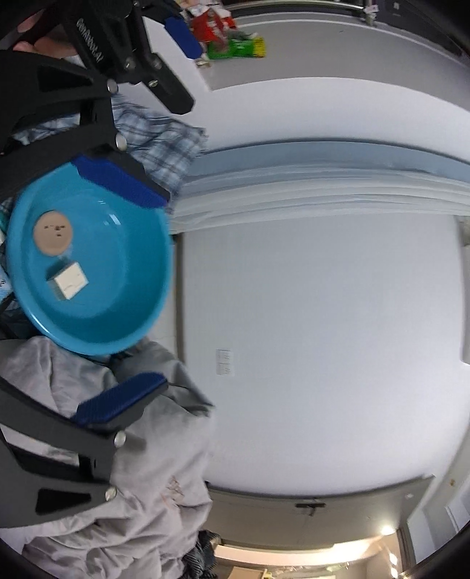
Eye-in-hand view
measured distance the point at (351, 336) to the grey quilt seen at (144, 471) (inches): 49
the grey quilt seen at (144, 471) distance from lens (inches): 8
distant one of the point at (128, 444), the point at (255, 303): point at (255, 303)
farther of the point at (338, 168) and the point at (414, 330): point at (414, 330)
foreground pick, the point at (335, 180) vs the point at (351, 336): point at (335, 180)
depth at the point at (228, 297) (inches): 54
